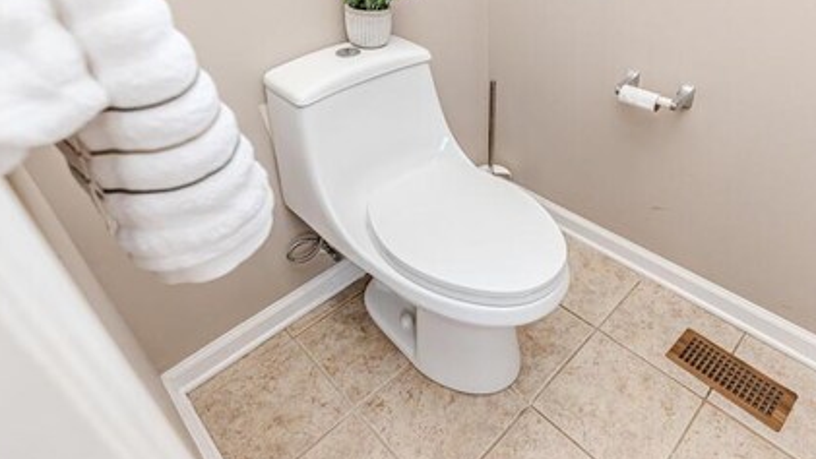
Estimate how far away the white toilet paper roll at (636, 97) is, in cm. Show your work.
Edge pixels: (616, 93), (661, 107)
True size ≈ 11.8 cm
Size in pixels = sqrt((661 - 616)^2 + (107 - 93)^2) = 47 px
Focal length ≈ 520 px
Distance = focal length * true size / size in pixels = 520 * 11.8 / 47 = 130.6 cm
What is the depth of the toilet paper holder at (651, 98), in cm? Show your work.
Edge pixels: (616, 85), (693, 104)
True size ≈ 19.7 cm
Size in pixels = sqrt((693 - 616)^2 + (104 - 85)^2) = 79 px
Distance = focal length * true size / size in pixels = 520 * 19.7 / 79 = 129.7 cm
